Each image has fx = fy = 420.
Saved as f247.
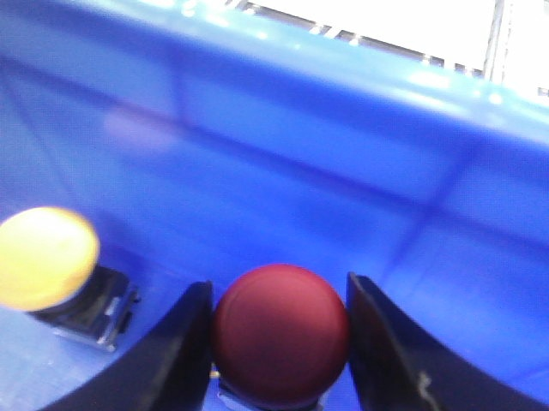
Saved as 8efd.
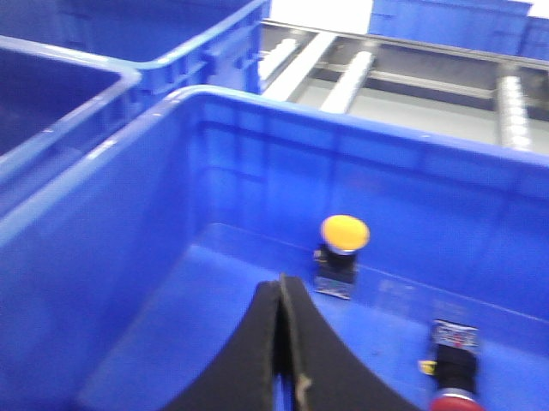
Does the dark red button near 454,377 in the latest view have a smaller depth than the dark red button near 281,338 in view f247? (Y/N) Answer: N
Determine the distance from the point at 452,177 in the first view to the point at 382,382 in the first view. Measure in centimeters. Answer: About 4.7 cm
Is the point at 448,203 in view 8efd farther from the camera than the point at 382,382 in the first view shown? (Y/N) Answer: Y
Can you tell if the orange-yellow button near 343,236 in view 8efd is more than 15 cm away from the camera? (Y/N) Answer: Y
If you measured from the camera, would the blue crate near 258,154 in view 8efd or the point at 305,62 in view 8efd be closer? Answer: The blue crate near 258,154 in view 8efd
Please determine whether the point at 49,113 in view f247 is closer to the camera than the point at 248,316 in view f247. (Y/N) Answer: N
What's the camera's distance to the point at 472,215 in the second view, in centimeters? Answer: About 34.5 cm
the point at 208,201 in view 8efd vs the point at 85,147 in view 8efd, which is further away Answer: The point at 208,201 in view 8efd
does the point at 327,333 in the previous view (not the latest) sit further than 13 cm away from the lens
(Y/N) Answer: N
